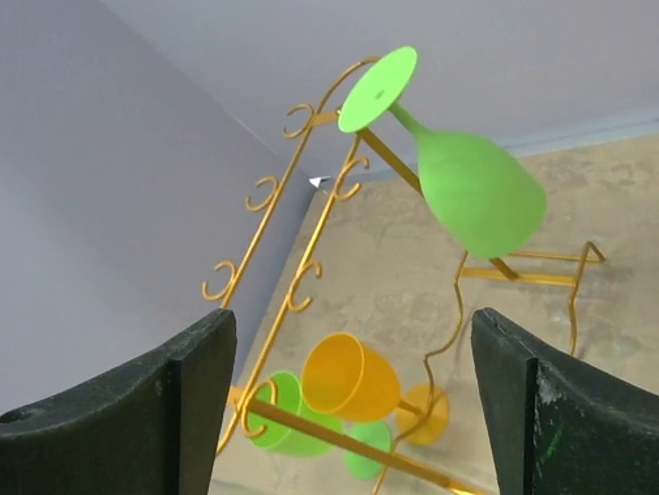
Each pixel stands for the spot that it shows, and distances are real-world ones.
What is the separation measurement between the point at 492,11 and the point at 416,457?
517mm

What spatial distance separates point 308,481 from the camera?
672mm

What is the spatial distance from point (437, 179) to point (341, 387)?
0.26 meters

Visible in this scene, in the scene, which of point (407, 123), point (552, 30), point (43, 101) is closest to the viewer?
point (407, 123)

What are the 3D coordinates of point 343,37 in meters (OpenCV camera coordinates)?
(0.020, -0.280, 0.692)

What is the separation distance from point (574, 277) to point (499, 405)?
501 mm

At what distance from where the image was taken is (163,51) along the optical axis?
0.86 metres

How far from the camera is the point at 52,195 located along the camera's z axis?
755mm

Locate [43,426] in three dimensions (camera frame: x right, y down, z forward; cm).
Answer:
(-3.6, 2.3, 6.6)

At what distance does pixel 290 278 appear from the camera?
0.94 m

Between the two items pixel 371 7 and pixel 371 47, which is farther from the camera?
pixel 371 47

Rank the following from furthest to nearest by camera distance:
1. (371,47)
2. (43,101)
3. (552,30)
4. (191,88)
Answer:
(191,88) > (43,101) > (371,47) > (552,30)

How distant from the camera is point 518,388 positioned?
0.337 feet

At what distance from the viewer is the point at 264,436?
0.53m

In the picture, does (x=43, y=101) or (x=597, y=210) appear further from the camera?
(x=43, y=101)

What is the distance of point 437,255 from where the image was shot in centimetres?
71.9

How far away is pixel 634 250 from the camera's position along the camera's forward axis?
53.1 centimetres

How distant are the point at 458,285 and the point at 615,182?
22.5 cm

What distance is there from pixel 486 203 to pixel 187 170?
628mm

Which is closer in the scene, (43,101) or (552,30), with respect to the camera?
(552,30)

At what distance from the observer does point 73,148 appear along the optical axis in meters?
0.78

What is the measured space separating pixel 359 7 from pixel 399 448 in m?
0.54

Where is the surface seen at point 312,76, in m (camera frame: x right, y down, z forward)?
(-0.025, -0.257, 0.783)
